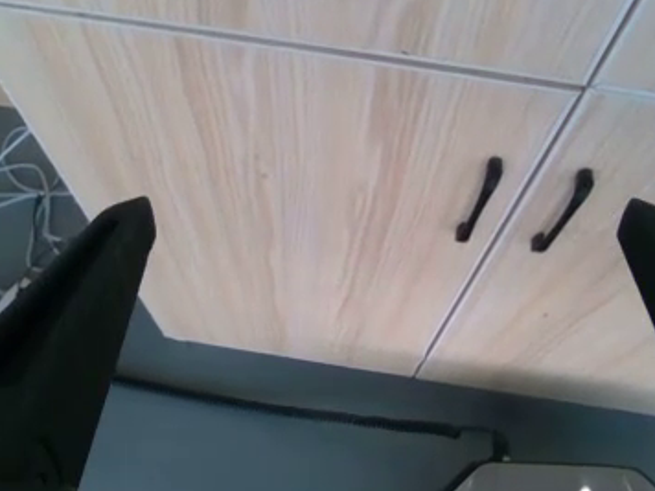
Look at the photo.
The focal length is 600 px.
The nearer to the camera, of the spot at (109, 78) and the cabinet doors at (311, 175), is the spot at (109, 78).
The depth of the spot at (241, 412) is 101.8 centimetres.
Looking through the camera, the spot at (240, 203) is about 59.2 centimetres away.
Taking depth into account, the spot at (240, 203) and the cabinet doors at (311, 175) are 9.5 centimetres apart.
